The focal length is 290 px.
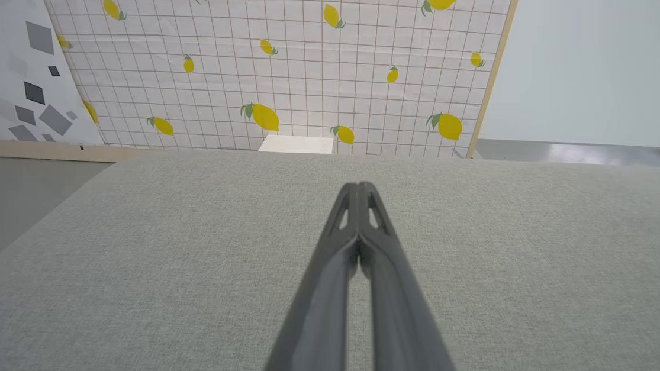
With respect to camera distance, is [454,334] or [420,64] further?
[420,64]

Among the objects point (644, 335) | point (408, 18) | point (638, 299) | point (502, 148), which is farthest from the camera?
point (502, 148)

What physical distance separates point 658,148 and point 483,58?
1.010 meters

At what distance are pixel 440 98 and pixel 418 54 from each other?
0.149 m

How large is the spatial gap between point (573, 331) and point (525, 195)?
18.1 cm

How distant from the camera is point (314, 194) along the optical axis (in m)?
0.347

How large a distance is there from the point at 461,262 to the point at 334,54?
70.0 centimetres

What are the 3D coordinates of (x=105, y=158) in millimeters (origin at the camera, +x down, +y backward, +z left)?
(-96, -1051, 801)

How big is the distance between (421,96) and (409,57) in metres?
0.121

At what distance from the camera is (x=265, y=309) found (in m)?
0.231

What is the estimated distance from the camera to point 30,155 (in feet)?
3.485

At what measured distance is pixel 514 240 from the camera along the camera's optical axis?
284mm

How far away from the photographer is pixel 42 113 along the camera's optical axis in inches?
37.52

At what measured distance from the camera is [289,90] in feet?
2.842

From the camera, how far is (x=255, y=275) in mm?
255

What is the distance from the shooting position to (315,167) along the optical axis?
405 millimetres

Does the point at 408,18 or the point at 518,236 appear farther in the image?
the point at 408,18

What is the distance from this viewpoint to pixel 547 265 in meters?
0.258

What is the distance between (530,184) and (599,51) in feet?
3.075

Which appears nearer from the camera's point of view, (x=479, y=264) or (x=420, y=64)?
(x=479, y=264)

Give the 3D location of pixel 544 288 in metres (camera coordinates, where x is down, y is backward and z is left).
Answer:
(0.089, -0.239, -0.183)

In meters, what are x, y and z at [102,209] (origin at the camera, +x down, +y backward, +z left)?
(0.027, -0.343, 0.263)

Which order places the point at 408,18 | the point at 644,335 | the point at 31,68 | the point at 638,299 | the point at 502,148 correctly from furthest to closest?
the point at 502,148 → the point at 31,68 → the point at 408,18 → the point at 638,299 → the point at 644,335
